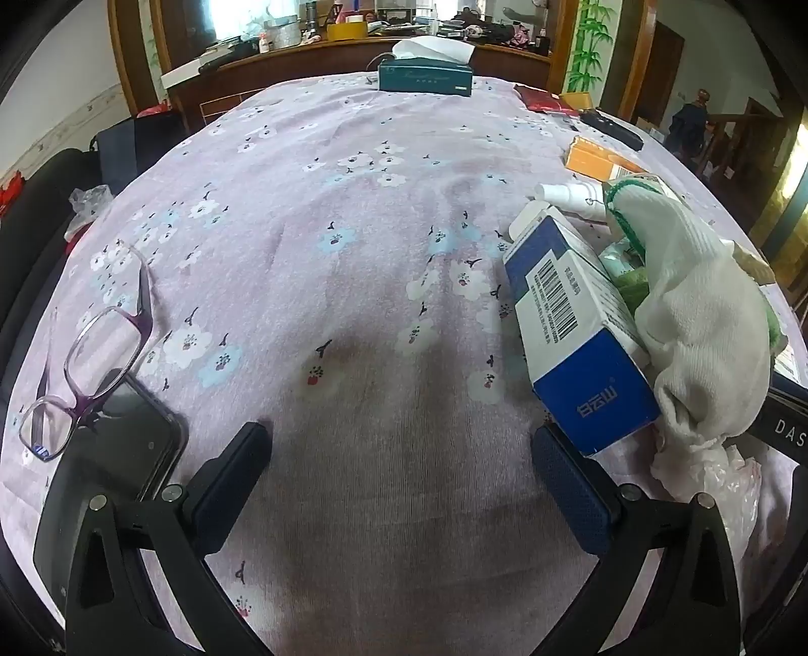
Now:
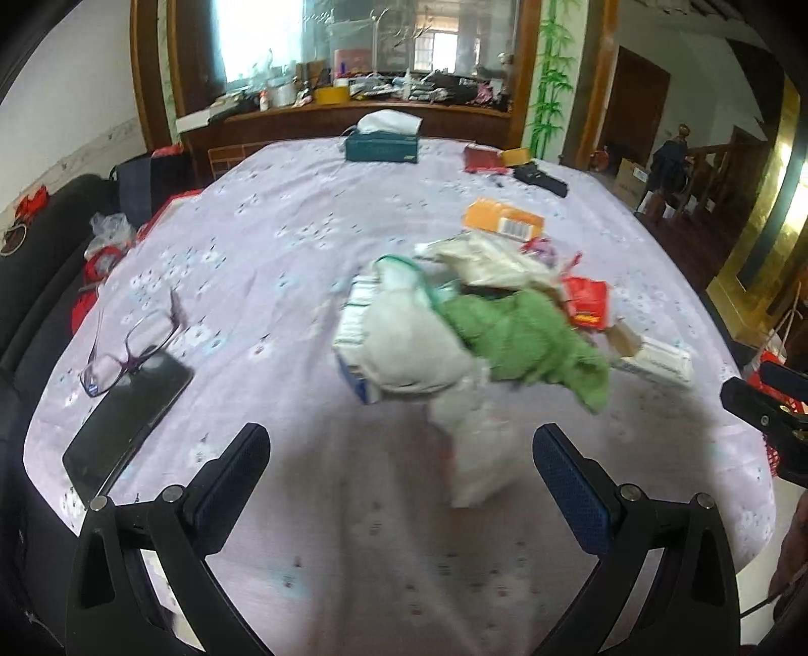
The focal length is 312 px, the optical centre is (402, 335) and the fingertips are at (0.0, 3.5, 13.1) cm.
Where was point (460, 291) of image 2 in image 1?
[629, 261]
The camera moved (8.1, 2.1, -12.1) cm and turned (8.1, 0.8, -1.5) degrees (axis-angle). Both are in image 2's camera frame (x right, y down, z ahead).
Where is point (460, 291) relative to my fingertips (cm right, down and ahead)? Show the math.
Match in image 1: (629, 261)
Lens distortion: too large to triangulate
Depth by eye ≈ 27.0 cm
Right of the camera ≈ 5.2 cm
Down from the camera ≈ -3.9 cm
Offset = (right, down, depth) - fingertips = (5.2, -3.9, 27.0) - (0.0, 3.5, 13.1) = (5.2, -7.4, 13.9) cm
If I closed now, would that point be between the fingertips? no
